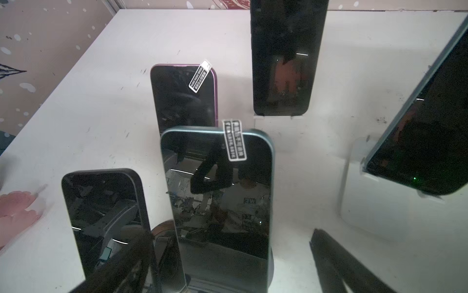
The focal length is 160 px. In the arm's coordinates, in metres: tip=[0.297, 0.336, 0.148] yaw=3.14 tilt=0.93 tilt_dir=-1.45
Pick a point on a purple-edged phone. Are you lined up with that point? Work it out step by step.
Purple-edged phone: at (185, 96)
Spot straight below the gripper: (238, 237)
Gap right in the picture: about -0.053 m
Gap up in the picture: about 0.120 m
Picture right, in the arm's axes = (cos(yaw), sin(yaw)) = (cos(3.14), sin(3.14)) = (-1.000, 0.002)
Picture up, in the arm's axes = (-sin(yaw), cos(yaw)) = (-0.002, -1.000)
Move = gap right * picture right + gap up * picture up = -0.053 * (-1.000, 0.002) + 0.120 * (-0.002, -1.000) = (0.053, -0.120) m
New position = tip + move = (0.297, 0.336) + (0.053, -0.120) = (0.350, 0.216) m
Distance to move = sqrt(0.053^2 + (-0.120)^2) = 0.131 m
Lined up (within 0.02 m)? 0.131 >= 0.02, so no
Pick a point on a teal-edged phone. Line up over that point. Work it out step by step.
Teal-edged phone: at (218, 192)
Spot straight below the gripper: (238, 237)
Gap right in the picture: about -0.010 m
Gap up in the picture: about 0.025 m
Picture right, in the arm's axes = (cos(yaw), sin(yaw)) = (cos(3.14), sin(3.14)) = (-1.000, 0.002)
Picture up, in the arm's axes = (-sin(yaw), cos(yaw)) = (-0.002, -1.000)
Move = gap right * picture right + gap up * picture up = -0.010 * (-1.000, 0.002) + 0.025 * (-0.002, -1.000) = (0.010, -0.025) m
New position = tip + move = (0.297, 0.336) + (0.010, -0.025) = (0.307, 0.311) m
Distance to move = sqrt(0.010^2 + (-0.025)^2) = 0.027 m
Lined up before moving (within 0.02 m)? 0.027 >= 0.02, so no
